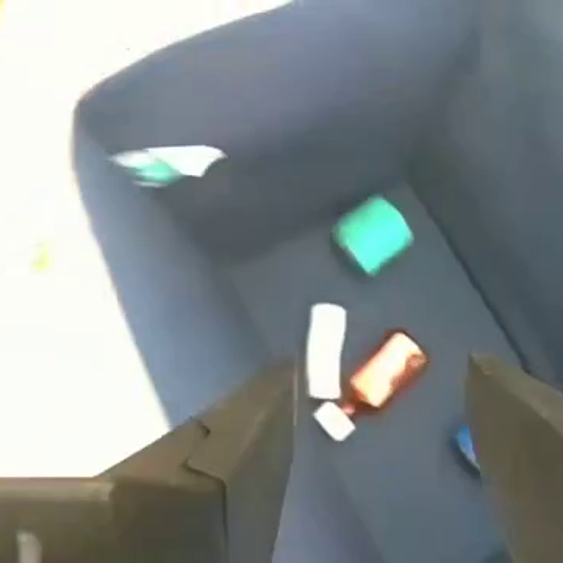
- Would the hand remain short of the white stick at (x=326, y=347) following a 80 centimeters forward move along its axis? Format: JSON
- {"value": false}
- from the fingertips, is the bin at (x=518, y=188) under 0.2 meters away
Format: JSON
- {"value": false}
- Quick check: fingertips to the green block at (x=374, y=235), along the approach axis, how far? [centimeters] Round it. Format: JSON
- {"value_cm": 33}
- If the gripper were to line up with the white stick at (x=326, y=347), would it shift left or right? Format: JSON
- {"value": "left"}
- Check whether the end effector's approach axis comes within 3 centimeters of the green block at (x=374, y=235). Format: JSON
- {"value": false}
